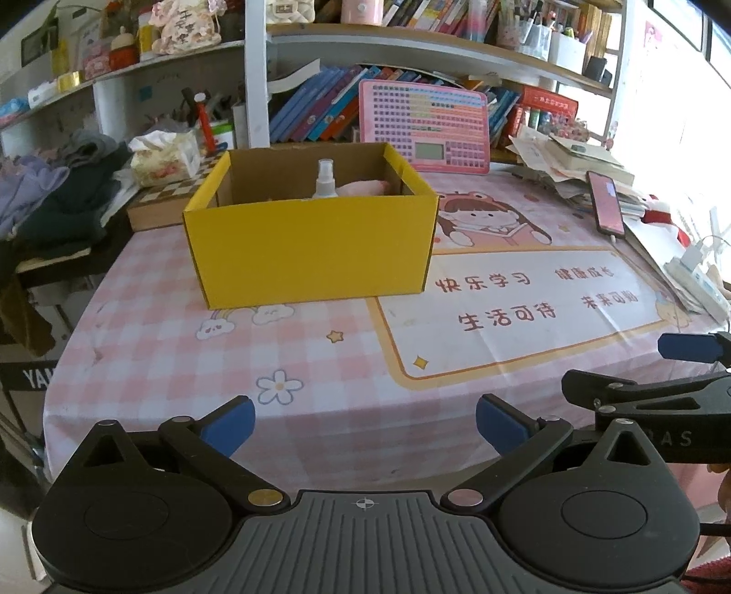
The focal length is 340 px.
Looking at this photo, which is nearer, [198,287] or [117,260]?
[198,287]

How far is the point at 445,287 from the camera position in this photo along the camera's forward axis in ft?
1.300

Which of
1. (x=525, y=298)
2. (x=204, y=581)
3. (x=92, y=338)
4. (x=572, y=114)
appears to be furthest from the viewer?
(x=572, y=114)

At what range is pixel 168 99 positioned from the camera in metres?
0.723

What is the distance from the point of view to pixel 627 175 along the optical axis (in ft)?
1.948

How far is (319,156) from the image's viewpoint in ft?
1.482

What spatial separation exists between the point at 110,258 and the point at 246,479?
0.557m

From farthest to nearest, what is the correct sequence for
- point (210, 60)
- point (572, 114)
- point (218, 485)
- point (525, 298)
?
point (572, 114), point (210, 60), point (525, 298), point (218, 485)

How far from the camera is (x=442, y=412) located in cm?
29.0

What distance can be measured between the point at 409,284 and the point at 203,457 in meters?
0.318

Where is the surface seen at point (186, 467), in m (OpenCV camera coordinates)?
(-0.046, 0.039, 0.072)

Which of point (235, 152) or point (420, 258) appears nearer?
point (420, 258)

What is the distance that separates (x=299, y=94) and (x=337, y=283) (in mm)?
576

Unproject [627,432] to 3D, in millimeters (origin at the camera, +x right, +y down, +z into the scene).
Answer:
(73, 32, 71)

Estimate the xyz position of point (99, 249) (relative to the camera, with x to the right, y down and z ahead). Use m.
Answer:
(-0.441, -0.109, 0.428)

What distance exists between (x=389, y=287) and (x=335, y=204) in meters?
0.116

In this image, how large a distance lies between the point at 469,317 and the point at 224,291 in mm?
261

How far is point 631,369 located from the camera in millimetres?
333

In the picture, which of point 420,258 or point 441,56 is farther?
point 441,56

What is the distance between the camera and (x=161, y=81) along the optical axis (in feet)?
2.237

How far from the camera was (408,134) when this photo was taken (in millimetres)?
683

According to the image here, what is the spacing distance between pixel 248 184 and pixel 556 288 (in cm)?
46.1

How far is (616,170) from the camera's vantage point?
59.5cm
